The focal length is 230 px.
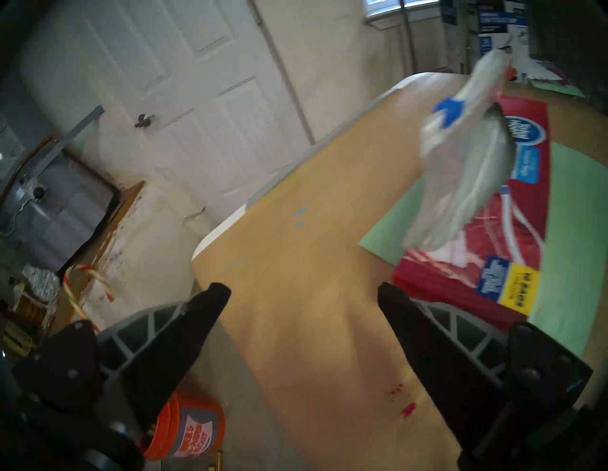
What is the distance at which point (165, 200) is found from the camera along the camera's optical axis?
1380mm

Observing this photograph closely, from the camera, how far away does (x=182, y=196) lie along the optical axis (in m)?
1.430

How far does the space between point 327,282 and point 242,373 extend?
985 mm

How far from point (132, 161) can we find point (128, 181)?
5.93 inches

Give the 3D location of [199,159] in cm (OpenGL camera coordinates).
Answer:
(-59.8, 43.0, -127.8)

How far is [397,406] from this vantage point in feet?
0.454

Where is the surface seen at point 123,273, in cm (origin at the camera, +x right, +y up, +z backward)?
(-82.5, -17.8, -96.0)

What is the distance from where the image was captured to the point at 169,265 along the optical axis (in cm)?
126.8

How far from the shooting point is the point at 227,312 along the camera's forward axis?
0.245 m

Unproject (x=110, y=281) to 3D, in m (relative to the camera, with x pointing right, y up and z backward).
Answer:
(-0.830, -0.205, -0.880)

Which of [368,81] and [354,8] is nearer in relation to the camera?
[354,8]

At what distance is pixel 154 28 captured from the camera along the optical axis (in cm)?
77.4

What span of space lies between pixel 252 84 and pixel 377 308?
1152mm

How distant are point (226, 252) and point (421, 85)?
1.658 feet

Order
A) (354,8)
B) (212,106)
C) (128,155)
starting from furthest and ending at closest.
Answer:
(128,155) → (212,106) → (354,8)

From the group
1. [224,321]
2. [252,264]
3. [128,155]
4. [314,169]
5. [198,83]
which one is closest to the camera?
[224,321]

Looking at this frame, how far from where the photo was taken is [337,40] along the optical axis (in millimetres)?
859

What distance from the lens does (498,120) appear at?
0.680 ft

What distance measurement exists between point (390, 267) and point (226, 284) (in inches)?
7.26

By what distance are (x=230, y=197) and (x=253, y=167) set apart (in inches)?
11.20

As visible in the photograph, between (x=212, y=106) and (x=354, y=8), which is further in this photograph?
(x=212, y=106)

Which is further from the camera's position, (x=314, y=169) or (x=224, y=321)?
(x=314, y=169)

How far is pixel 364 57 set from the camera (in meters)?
0.911
